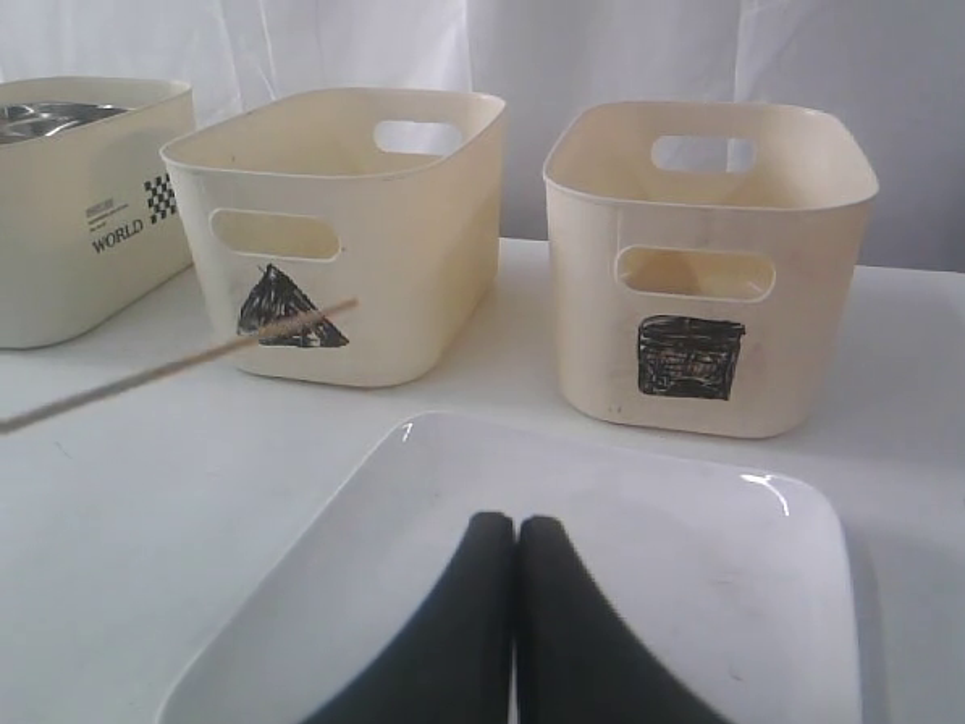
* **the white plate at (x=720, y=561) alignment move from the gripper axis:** Right: 3.8 inches, down: 5.6 inches
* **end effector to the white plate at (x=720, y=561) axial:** 8.2 inches
